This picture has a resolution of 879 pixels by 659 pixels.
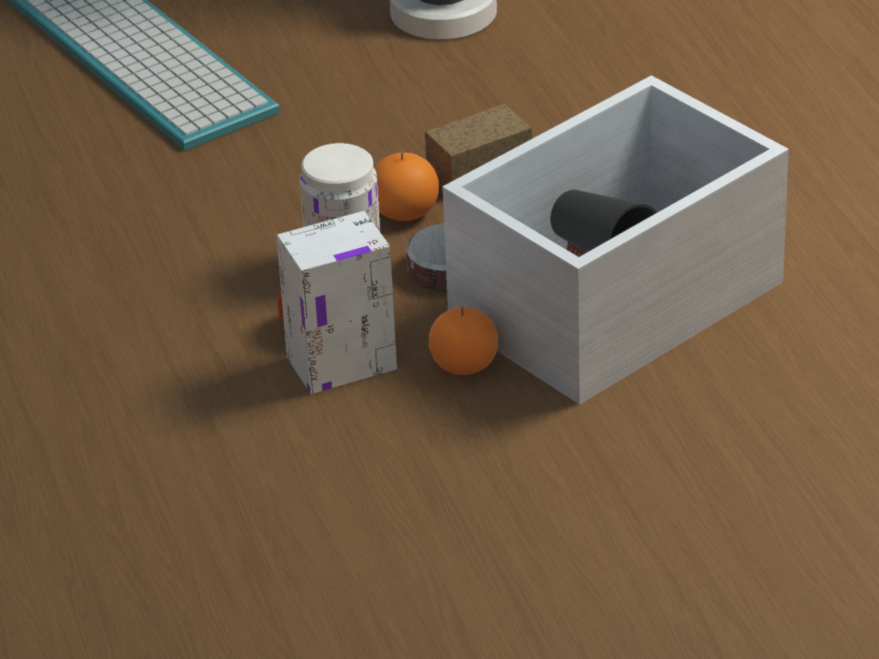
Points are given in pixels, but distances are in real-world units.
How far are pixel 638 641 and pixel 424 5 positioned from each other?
1.104 meters

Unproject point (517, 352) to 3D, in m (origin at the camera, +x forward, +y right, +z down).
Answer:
(3.055, 0.081, 0.024)

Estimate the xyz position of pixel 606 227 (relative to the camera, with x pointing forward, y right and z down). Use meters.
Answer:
(3.022, 0.170, -0.104)

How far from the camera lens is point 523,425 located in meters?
2.985

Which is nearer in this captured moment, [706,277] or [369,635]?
[369,635]

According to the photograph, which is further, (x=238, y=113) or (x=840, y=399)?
(x=238, y=113)

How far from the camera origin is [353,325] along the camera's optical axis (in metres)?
3.009

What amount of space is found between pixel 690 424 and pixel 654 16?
0.787 m

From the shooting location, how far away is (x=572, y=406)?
300.6 cm

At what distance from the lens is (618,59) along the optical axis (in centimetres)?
352.9

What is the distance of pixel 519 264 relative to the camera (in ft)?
9.782

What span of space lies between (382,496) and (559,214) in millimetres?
384

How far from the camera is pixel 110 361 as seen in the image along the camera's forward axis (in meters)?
3.093

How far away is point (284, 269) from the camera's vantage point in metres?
3.001

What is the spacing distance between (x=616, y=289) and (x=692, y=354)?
0.488ft

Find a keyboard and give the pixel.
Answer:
(154, 66)

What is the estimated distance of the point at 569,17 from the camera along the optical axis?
3.609 m

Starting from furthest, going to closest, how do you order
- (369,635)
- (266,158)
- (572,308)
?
1. (266,158)
2. (572,308)
3. (369,635)
